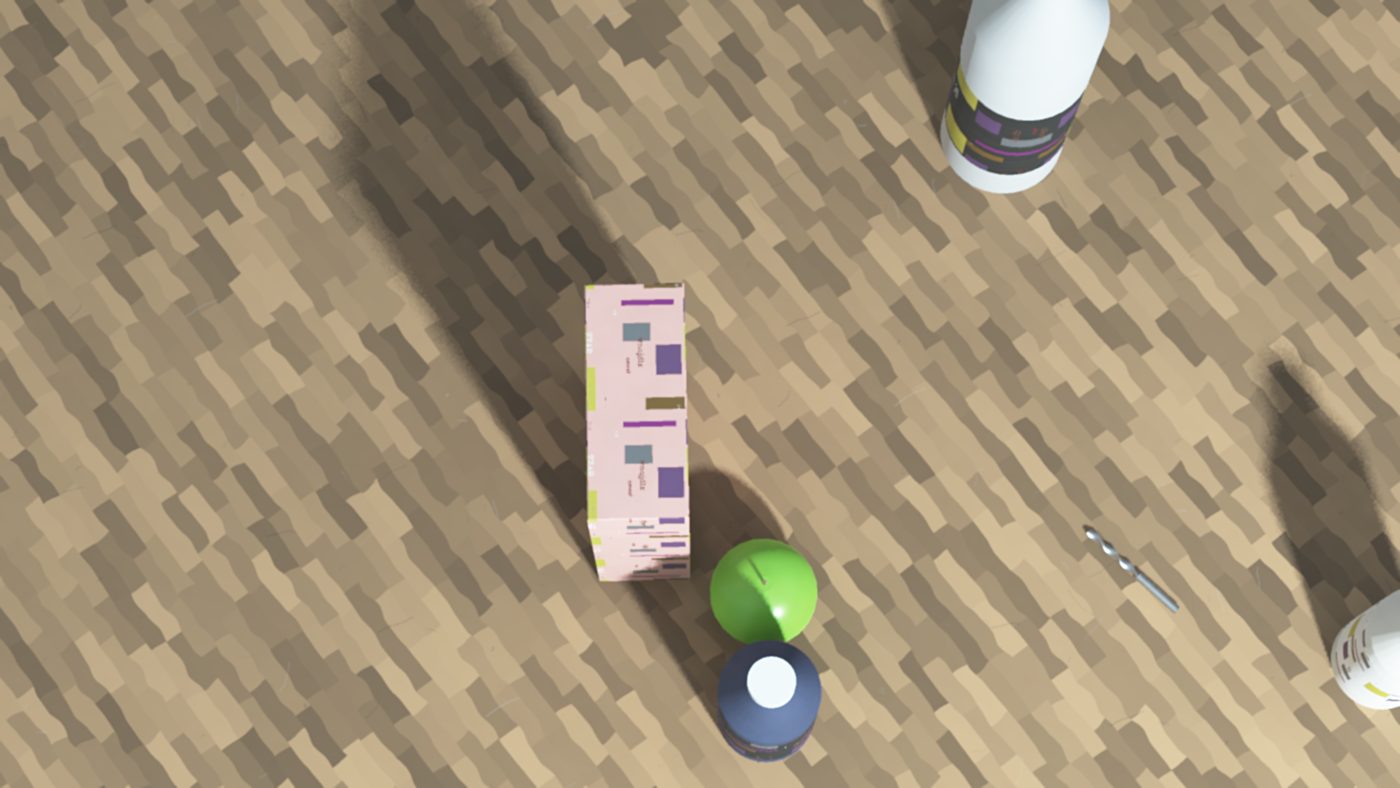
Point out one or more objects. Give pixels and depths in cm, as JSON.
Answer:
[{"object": "box", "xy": [637, 431], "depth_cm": 168.4}, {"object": "bottle", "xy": [768, 700], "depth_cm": 170.0}]

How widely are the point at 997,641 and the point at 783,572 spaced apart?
16.6cm

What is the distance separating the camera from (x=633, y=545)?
5.756 ft

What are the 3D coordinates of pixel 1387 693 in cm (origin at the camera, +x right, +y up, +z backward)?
(45.4, -19.8, -179.9)

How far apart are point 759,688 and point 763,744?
65mm

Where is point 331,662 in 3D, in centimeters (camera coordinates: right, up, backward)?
(-25.3, -18.4, -186.8)

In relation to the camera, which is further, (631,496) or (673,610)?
(673,610)

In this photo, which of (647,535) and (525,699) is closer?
(647,535)

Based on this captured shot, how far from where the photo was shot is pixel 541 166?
1.953 meters

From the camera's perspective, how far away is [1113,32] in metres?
1.978

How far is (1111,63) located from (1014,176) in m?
0.130

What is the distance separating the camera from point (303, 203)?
6.387ft

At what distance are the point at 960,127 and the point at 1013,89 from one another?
0.127m

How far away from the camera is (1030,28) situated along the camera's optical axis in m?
1.695

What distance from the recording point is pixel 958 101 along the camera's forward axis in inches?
72.77

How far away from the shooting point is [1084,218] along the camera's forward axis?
6.378ft

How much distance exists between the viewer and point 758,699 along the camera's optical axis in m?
1.700

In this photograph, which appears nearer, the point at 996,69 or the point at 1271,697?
the point at 996,69
